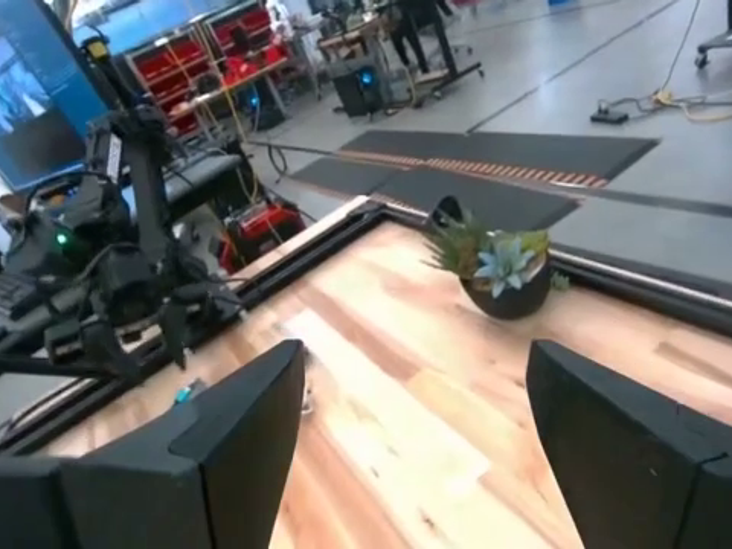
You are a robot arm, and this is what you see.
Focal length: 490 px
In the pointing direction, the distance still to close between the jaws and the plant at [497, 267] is 0.38 m.
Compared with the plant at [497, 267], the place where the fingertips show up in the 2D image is lower.
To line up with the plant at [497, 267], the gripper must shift right.
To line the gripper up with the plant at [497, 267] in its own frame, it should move 0.12 m to the right and 0.12 m down.
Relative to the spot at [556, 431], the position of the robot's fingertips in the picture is higher.
